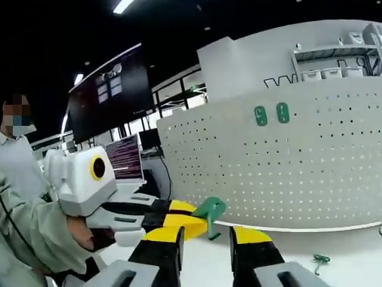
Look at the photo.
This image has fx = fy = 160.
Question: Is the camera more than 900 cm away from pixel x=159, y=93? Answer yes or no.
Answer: no

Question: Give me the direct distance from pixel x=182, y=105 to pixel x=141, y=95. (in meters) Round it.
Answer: I'd say 3.68 m.

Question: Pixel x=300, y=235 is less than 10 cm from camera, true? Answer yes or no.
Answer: no

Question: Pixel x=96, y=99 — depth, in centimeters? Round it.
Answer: It's about 71 cm away.

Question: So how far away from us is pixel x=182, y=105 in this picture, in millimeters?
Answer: It's 4239 mm away.

